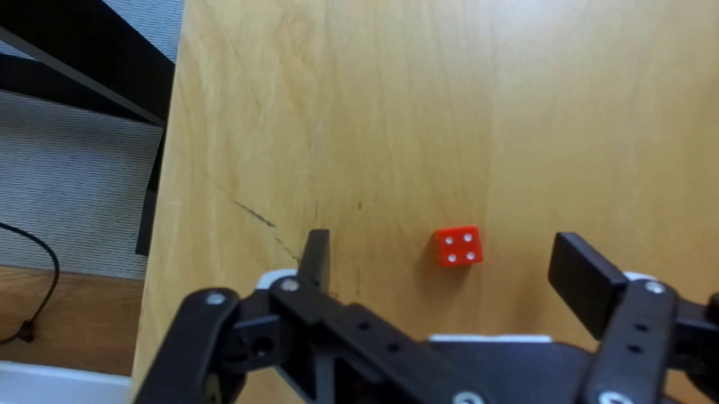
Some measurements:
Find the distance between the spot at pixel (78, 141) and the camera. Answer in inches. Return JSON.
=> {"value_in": 39.5}
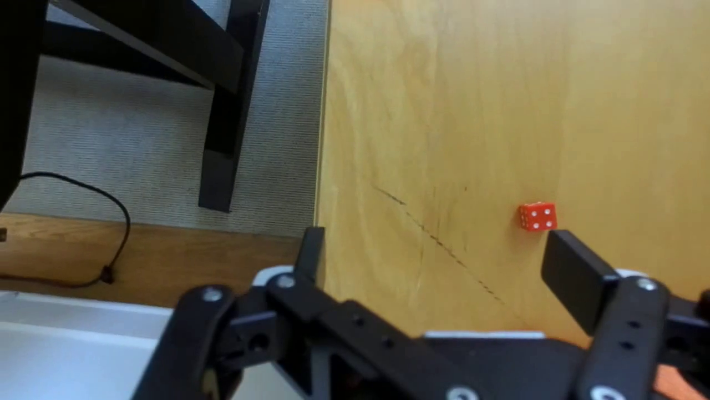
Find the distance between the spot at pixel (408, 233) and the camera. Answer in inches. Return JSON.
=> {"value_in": 10.0}
